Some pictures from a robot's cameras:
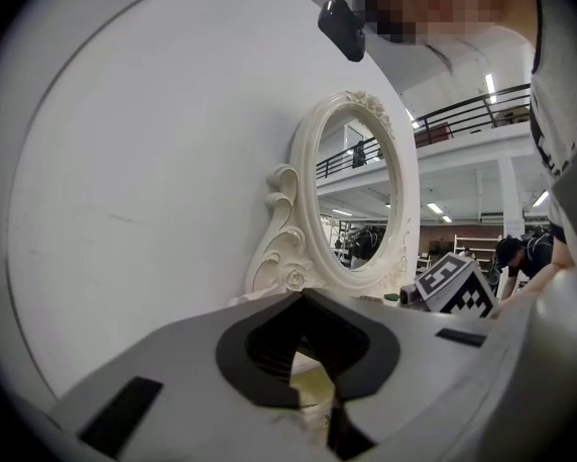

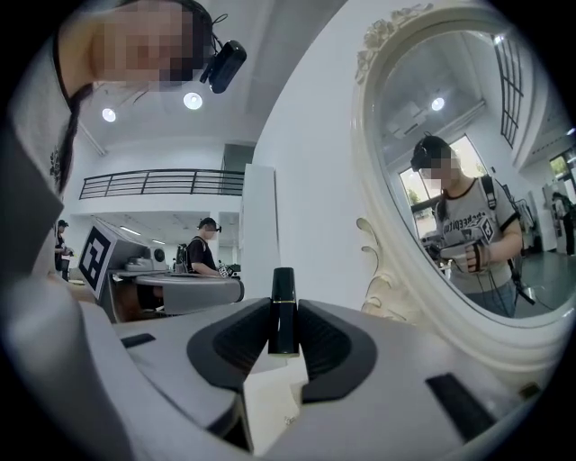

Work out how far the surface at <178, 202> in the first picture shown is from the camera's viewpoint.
244 millimeters
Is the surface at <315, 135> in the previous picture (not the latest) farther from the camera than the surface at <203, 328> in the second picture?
yep
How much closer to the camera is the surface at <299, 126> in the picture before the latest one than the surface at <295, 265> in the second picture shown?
340 millimeters
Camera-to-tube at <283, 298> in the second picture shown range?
108 millimeters
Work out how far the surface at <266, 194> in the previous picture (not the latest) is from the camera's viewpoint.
313 millimeters
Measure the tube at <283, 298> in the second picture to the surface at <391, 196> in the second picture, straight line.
259 millimeters
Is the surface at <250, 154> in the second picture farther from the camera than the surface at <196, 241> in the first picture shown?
yep
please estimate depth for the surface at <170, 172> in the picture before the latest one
231 millimeters
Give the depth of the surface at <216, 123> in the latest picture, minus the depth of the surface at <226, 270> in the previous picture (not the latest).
2847 millimeters
